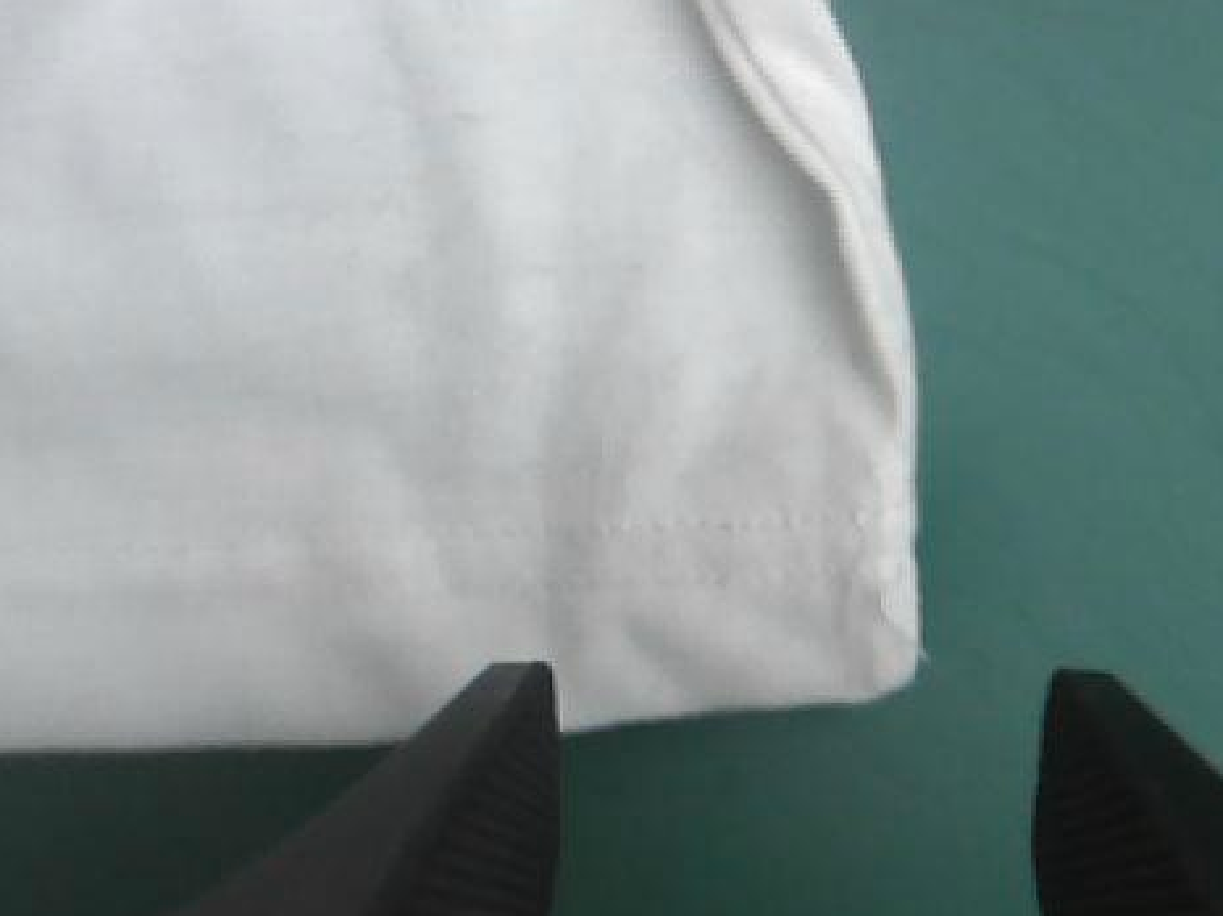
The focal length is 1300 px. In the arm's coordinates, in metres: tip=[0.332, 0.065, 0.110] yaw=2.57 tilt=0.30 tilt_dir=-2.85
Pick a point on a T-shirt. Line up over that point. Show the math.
T-shirt: at (345, 296)
Spot straight below the gripper: (752, 670)
Gap right in the picture ~ -0.045 m
Gap up in the picture ~ 0.042 m
Picture right, in the arm's axes = (cos(yaw), sin(yaw)) = (cos(2.57), sin(2.57)) = (-0.841, 0.541)
Picture up, in the arm's axes = (-sin(yaw), cos(yaw)) = (-0.541, -0.841)
Move = gap right * picture right + gap up * picture up = -0.045 * (-0.841, 0.541) + 0.042 * (-0.541, -0.841) = (0.015, -0.060) m
Goal = tip + move = (0.332, 0.065) + (0.015, -0.060) = (0.347, 0.005) m
Distance to move = sqrt(0.015**2 + (-0.060)**2) = 0.062 m
Lined up to begin with (within 0.02 m)? 0.062 >= 0.02, so no
